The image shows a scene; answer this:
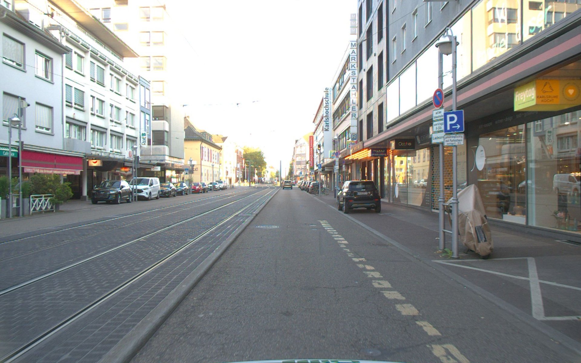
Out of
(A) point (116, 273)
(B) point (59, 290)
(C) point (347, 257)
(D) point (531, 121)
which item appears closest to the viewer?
(B) point (59, 290)

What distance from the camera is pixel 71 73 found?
37.7 m

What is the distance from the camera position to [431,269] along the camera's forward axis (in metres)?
8.68

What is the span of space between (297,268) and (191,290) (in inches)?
96.3

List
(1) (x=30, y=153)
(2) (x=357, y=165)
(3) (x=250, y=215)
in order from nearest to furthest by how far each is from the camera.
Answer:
(3) (x=250, y=215) < (1) (x=30, y=153) < (2) (x=357, y=165)

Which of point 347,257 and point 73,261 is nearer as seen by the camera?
point 73,261

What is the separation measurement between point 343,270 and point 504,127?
929 centimetres

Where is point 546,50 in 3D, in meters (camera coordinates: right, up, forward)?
(4.88, 2.37, 9.49)

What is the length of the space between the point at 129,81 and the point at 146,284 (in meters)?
48.5

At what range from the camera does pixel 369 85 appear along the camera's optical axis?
4018 cm

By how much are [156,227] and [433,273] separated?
9747mm

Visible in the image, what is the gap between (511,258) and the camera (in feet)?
31.1

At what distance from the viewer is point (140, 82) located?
54.5 m

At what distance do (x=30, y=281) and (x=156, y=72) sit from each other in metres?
63.0

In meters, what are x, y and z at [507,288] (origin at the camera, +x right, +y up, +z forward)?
(3.05, -1.50, 7.00)

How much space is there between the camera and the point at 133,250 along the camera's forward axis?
1020 centimetres

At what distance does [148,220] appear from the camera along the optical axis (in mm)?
18140

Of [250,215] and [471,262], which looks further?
[250,215]

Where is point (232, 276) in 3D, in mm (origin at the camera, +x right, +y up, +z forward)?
(-1011, -1495, 7824)

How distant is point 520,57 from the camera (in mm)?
10564

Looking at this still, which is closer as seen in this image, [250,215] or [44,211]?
[250,215]

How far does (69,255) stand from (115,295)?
4054mm

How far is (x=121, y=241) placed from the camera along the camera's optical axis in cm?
1167
